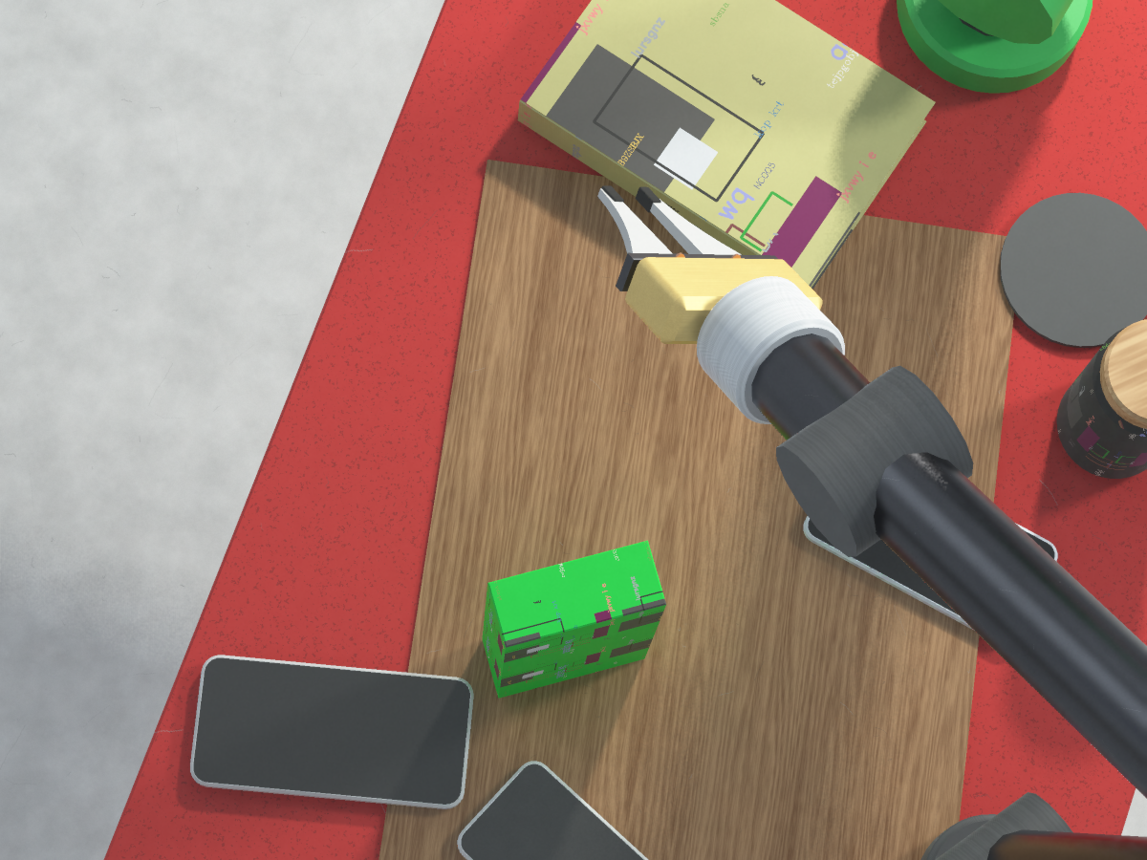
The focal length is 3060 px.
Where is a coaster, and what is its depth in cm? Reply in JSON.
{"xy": [1075, 268], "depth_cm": 186.7}
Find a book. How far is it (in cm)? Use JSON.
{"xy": [729, 119], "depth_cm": 184.7}
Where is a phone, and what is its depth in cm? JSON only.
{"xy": [332, 732], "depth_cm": 177.2}
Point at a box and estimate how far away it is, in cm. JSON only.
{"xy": [572, 618], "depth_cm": 162.9}
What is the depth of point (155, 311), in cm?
270.9
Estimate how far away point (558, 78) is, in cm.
184.8
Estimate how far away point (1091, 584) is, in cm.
182.6
